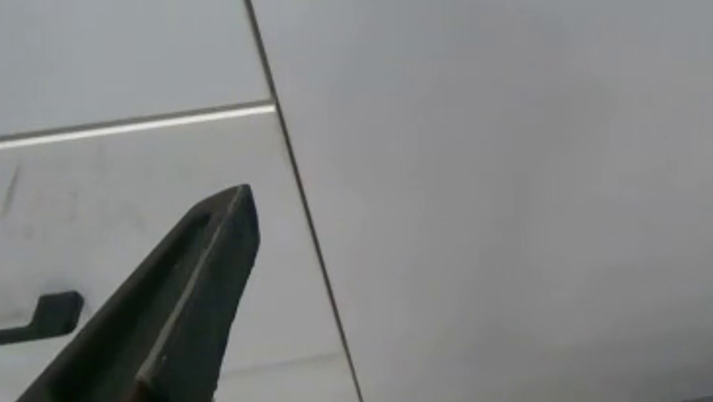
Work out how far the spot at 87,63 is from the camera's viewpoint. roughly 10.6 inches
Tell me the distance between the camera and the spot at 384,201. roughly 13.6 inches
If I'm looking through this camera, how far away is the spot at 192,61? roughly 10.7 inches
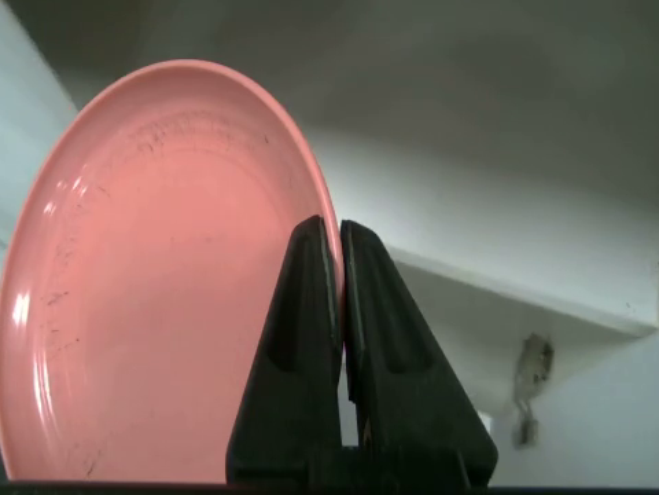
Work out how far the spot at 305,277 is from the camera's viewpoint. roughly 4.0 inches
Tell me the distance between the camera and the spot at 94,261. roughly 7.4 inches
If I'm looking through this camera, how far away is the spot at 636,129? roughly 14.2 inches
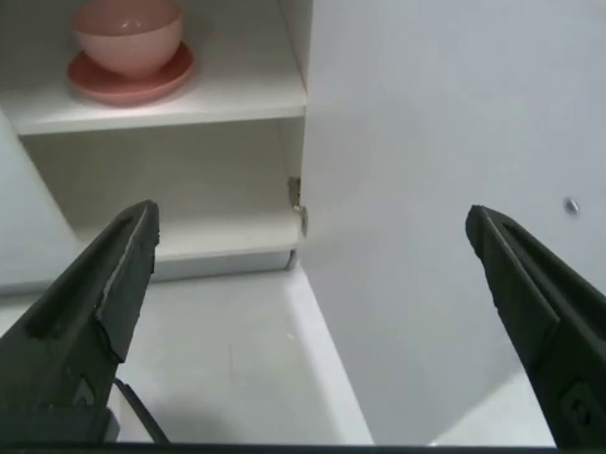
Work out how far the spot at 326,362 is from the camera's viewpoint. roughly 29.9 inches
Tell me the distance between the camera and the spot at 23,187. roughly 21.7 inches
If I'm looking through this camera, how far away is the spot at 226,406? roughly 27.4 inches
